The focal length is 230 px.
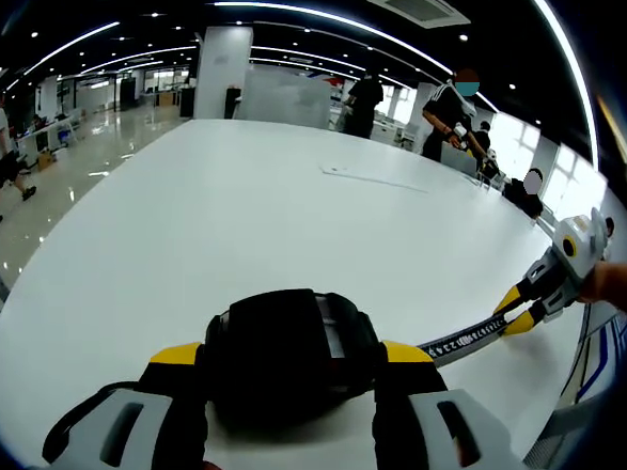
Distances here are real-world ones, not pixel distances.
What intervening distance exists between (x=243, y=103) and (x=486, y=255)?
3.526ft

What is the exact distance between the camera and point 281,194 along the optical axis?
34.4 centimetres

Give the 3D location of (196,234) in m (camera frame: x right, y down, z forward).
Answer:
(-0.130, -0.001, 0.227)

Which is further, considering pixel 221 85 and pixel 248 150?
pixel 221 85

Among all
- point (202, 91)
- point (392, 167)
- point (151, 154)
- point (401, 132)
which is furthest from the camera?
point (401, 132)

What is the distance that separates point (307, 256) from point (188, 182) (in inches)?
9.37

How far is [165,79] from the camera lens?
3578 millimetres

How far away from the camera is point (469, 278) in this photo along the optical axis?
278 mm

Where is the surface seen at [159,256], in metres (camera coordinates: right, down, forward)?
(-0.152, 0.021, 0.186)

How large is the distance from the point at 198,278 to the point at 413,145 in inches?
209.73

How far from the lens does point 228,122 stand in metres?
0.806

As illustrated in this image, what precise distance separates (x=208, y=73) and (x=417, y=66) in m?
4.612

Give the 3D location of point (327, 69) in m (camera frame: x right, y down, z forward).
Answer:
(0.456, -4.579, 5.061)

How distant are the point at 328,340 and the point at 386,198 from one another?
40.6 centimetres

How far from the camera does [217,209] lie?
27.3 centimetres

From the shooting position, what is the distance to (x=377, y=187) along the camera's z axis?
18.76 inches

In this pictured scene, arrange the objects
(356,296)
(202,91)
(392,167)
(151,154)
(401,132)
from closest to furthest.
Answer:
(356,296)
(151,154)
(392,167)
(202,91)
(401,132)

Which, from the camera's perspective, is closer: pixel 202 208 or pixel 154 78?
pixel 202 208

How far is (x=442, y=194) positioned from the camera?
60.2 cm

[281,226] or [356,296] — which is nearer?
[356,296]

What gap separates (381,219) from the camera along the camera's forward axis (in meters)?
0.354

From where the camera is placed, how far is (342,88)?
5141 mm

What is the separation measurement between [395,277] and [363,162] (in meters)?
0.465
